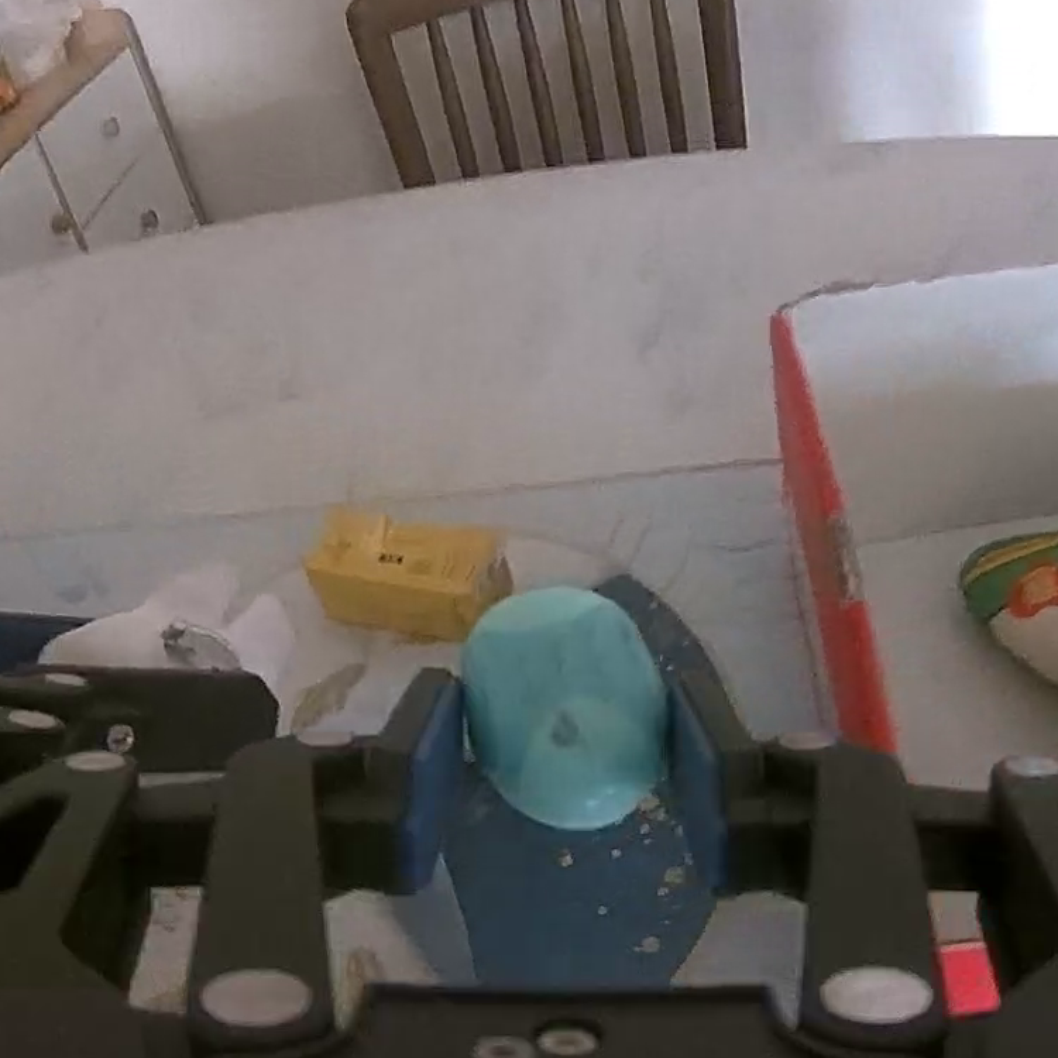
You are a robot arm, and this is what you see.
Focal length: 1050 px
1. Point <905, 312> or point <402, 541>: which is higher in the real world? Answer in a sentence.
Point <905, 312> is higher.
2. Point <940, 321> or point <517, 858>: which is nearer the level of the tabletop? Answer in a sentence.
It's point <517, 858>.
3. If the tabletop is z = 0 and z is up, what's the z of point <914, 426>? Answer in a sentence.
It's 5.6 centimeters up.
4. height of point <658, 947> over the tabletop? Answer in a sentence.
It's 0.0 centimeters up.
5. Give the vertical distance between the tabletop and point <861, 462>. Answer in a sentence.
It's 4.4 centimeters up.
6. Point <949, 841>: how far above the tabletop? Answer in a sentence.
Its height is 20.6 centimeters.
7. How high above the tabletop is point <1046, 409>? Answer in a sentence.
Its height is 5.4 centimeters.
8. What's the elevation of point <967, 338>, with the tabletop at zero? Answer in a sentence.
Its height is 8.8 centimeters.
